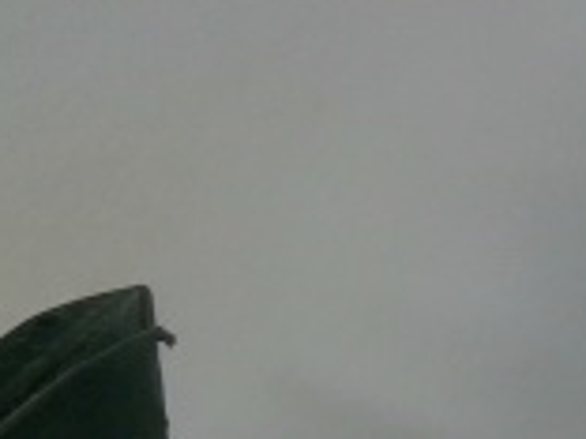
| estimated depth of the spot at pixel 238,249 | 224 millimetres |
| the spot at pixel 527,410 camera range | 156 millimetres |
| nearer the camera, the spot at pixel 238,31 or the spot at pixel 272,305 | the spot at pixel 272,305 |
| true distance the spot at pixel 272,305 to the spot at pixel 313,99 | 80 millimetres |
